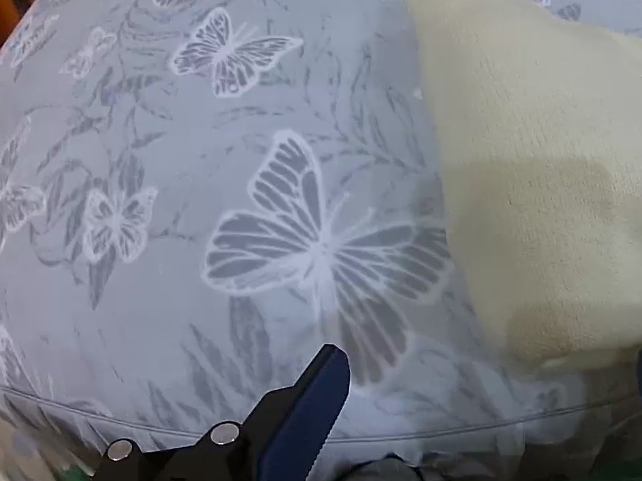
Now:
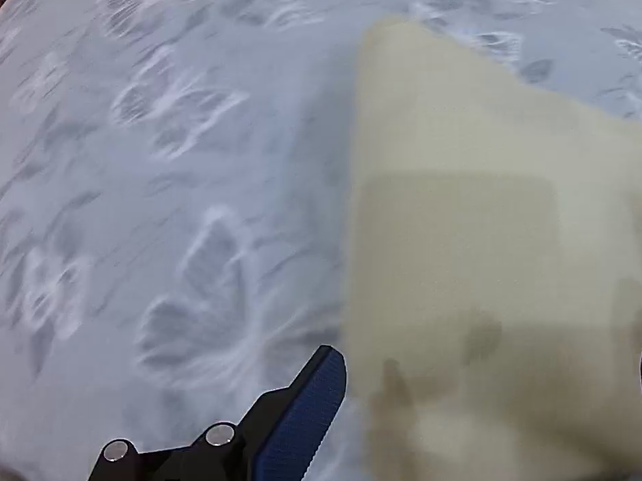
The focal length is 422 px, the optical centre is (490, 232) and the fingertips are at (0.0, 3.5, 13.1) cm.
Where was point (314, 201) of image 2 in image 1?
[379, 120]
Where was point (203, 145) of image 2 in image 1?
[267, 82]
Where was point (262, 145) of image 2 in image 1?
[323, 79]
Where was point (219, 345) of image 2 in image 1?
[290, 250]
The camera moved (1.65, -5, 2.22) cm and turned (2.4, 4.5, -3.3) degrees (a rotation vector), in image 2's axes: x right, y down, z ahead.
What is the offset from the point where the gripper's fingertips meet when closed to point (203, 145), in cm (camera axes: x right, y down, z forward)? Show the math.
Same point in image 1: (267, 82)
Lens distortion: too large to triangulate
Estimated depth: about 23.4 cm
Right of the camera: about -19.5 cm
Down from the camera: about -5.9 cm
From the fingertips = (right, down, depth) - fingertips = (-19.5, -5.9, 23.4) - (0.0, 3.5, 13.1) = (-19.5, -9.4, 10.3) cm
Would the fingertips close on that exact spot? no
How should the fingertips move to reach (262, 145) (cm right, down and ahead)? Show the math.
Same point in image 1: (323, 79)
Lens distortion: too large to triangulate
Estimated depth: about 25.0 cm
Right of the camera: about -15.3 cm
Down from the camera: about -5.8 cm
From the fingertips = (right, down, depth) - fingertips = (-15.3, -5.8, 25.0) - (0.0, 3.5, 13.1) = (-15.3, -9.3, 11.9) cm
Would the fingertips close on that exact spot? no
